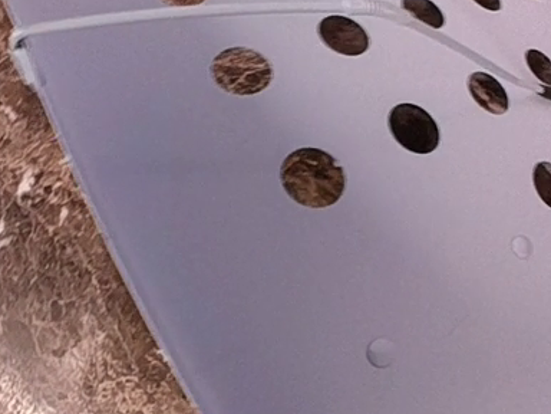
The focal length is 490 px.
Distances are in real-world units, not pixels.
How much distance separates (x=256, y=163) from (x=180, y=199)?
0.082 feet

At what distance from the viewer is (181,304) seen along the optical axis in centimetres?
12.1

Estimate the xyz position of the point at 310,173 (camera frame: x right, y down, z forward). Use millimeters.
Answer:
(11, -10, 148)

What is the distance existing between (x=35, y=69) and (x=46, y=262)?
11.8 cm

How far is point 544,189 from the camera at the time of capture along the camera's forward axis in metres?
0.167

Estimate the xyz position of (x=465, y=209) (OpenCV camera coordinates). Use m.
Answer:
(0.062, 0.000, 0.153)

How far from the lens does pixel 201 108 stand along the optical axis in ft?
0.482

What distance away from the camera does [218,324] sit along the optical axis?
121 millimetres

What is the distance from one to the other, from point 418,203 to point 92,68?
0.364 feet

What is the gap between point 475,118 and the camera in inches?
6.70

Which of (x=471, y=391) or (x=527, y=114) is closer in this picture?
(x=471, y=391)

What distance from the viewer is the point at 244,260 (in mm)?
130

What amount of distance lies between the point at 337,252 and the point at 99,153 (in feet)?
0.239

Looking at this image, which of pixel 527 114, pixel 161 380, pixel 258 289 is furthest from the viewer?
pixel 161 380

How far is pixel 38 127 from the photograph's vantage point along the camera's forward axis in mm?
243

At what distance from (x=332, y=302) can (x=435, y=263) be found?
0.119 feet

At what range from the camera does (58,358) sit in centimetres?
21.7

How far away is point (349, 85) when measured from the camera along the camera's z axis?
0.162m

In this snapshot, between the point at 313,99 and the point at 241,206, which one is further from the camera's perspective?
the point at 313,99

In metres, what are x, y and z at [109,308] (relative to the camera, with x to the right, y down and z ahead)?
(-0.078, 0.048, 0.220)

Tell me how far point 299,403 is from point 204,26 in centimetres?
12.3

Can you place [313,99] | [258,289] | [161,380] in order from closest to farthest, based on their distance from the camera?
[258,289], [313,99], [161,380]

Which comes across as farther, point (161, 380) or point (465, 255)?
point (161, 380)
